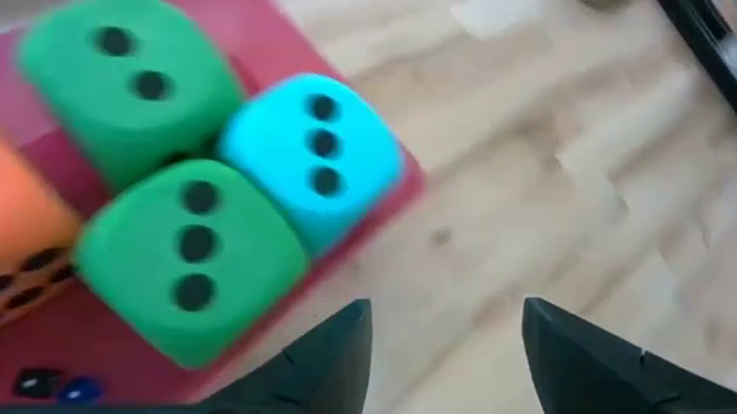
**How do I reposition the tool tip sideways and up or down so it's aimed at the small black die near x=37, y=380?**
7.8 inches left and 3.3 inches down should do it.

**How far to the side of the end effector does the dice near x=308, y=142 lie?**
Best guess: 2.5 inches left.

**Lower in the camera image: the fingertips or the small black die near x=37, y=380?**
The small black die near x=37, y=380 is lower in the camera image.

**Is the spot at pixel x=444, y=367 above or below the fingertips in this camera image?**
The spot at pixel x=444, y=367 appears below the fingertips in the camera image.

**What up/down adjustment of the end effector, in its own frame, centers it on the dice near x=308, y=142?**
The TCP, moving up or down in the gripper's own frame to center on the dice near x=308, y=142, needs to go 1.1 inches up.

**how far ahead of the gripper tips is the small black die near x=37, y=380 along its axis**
Around 3.0 inches forward.

